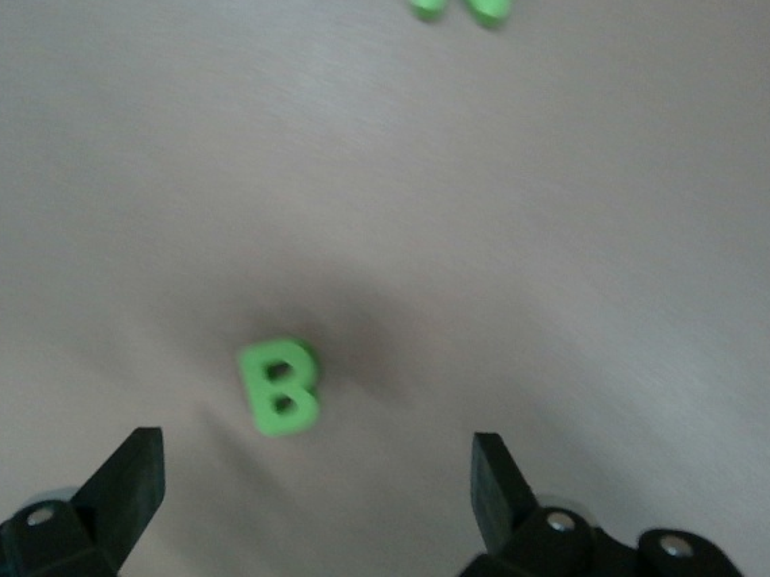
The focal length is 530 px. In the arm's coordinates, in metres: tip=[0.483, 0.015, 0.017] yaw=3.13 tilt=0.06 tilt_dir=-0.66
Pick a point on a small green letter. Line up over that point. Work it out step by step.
Small green letter: pixel (280, 368)
Where the gripper would land: (326, 427)
Gap right in the picture: about -0.015 m
Gap up in the picture: about 0.023 m
Picture right, in the arm's axes = (cos(yaw), sin(yaw)) = (cos(3.13), sin(3.13)) = (-1.000, 0.012)
Picture up, in the arm's axes = (-sin(yaw), cos(yaw)) = (-0.012, -1.000)
Move = gap right * picture right + gap up * picture up = -0.015 * (-1.000, 0.012) + 0.023 * (-0.012, -1.000) = (0.015, -0.023) m
Goal = tip + move = (0.483, 0.015) + (0.015, -0.023) = (0.498, -0.008) m
Distance to move = sqrt(0.015^2 + (-0.023)^2) = 0.027 m
Lined up before moving (within 0.02 m)? 0.027 >= 0.02, so no
